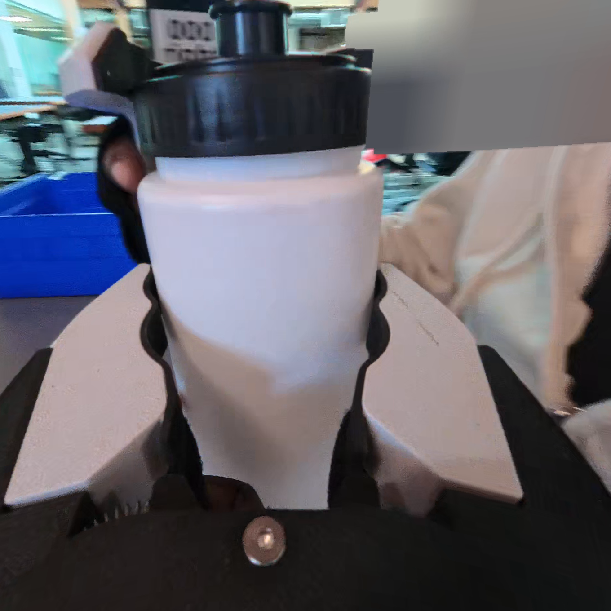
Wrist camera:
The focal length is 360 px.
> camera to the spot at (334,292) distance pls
It's 3.7 in away.
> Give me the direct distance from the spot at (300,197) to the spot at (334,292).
Roughly 1.1 in.
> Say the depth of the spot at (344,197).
3.2 in, roughly.
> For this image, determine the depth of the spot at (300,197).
I'd estimate 3.0 in.
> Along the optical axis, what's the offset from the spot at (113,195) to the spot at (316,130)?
Something like -1.5 in.
